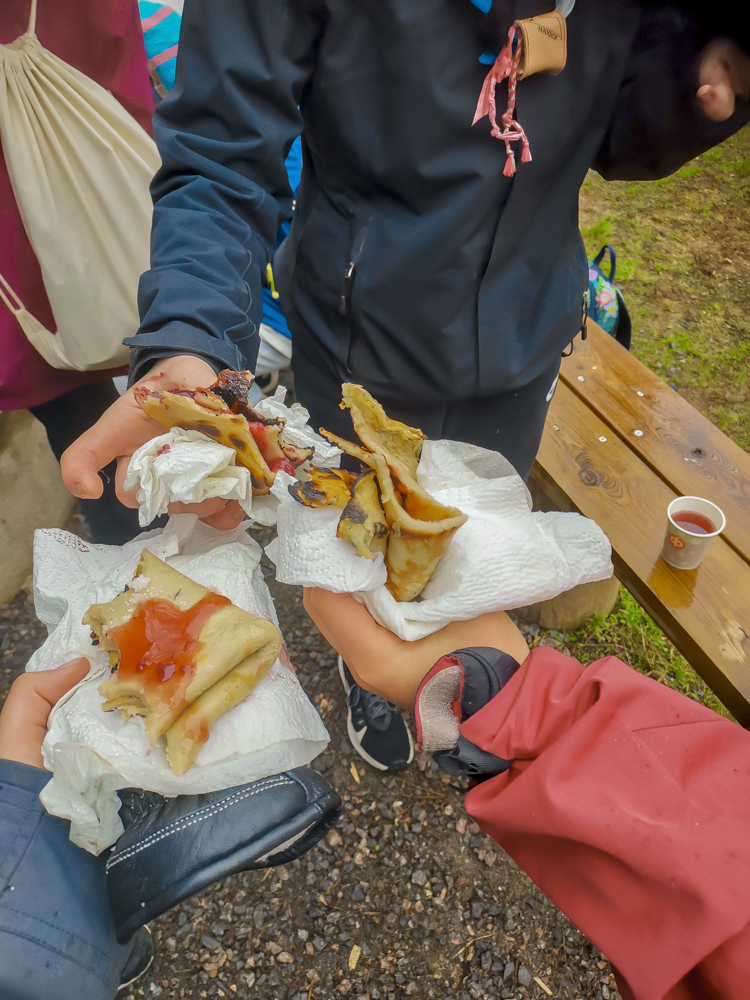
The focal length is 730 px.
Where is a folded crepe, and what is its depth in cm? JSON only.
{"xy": [179, 655], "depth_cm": 52.3}
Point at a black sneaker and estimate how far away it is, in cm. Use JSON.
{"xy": [376, 727], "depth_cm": 105.9}
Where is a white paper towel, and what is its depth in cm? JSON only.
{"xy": [473, 555], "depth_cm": 54.6}
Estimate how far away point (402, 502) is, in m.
0.538
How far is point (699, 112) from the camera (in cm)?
68.3
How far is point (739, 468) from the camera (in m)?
1.056
